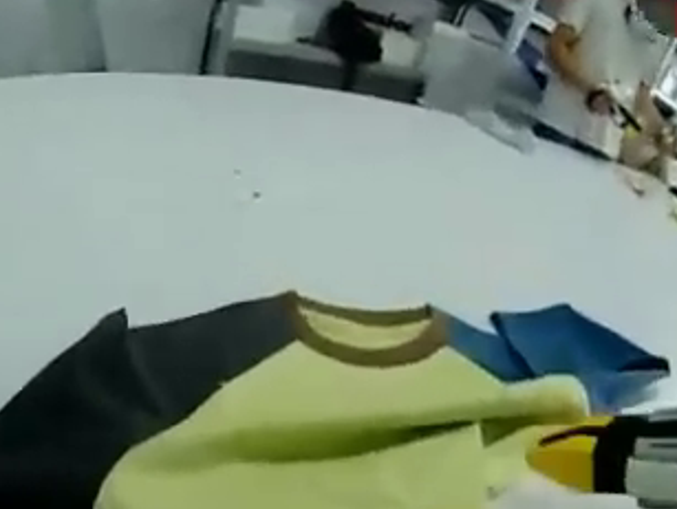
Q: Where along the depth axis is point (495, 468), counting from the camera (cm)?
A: About 25.6 centimeters from the camera.
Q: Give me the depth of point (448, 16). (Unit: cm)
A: Around 279.4 centimeters.
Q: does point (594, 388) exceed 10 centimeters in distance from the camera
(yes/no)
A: Yes
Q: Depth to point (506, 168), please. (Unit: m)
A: I'd estimate 0.908 meters.
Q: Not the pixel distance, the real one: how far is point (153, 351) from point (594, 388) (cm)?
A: They're about 31.9 centimeters apart.
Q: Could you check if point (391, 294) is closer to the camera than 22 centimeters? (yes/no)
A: No
